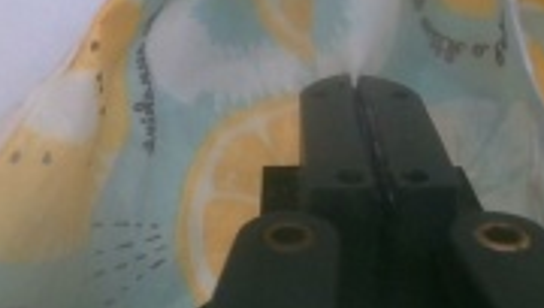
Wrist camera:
Need depth of pixel (300, 110) from the camera.
(A) 36 centimeters
(B) 10 centimeters
(C) 5 centimeters
(D) 19 centimeters
Answer: B
Tell me if pixel (1, 13) is farther away than pixel (527, 285).
(A) No
(B) Yes
Answer: B
Guess how far pixel (155, 92) is from the lens.
(A) 12 centimeters
(B) 17 centimeters
Answer: A
Pixel (134, 67) or pixel (113, 306), which one's closer?
(A) pixel (113, 306)
(B) pixel (134, 67)
Answer: A
Say the depth of pixel (382, 188).
(A) 8 centimeters
(B) 2 centimeters
(C) 4 centimeters
Answer: A
